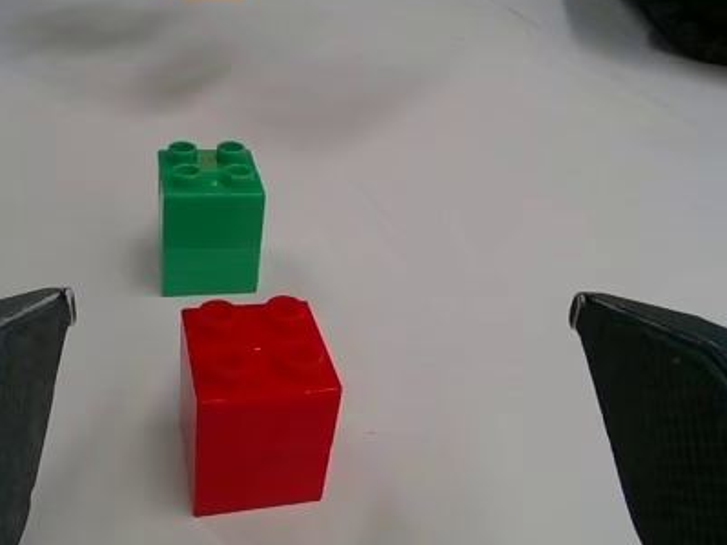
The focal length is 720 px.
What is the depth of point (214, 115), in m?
0.35
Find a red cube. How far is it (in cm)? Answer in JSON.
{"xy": [259, 378], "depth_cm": 15.3}
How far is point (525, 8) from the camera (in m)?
0.58
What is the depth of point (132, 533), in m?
0.16
